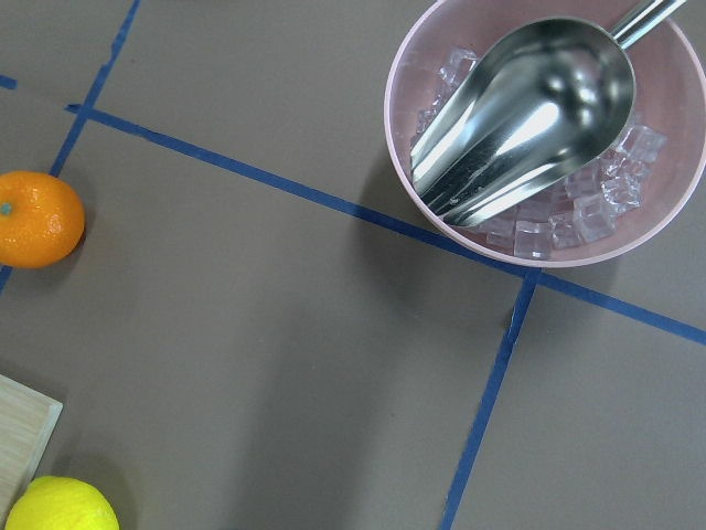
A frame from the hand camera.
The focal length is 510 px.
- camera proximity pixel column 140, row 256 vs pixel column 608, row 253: pixel column 608, row 253
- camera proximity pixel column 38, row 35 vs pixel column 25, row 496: pixel column 25, row 496
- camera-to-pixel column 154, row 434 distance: 0.398 m
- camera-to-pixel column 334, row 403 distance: 0.392 m
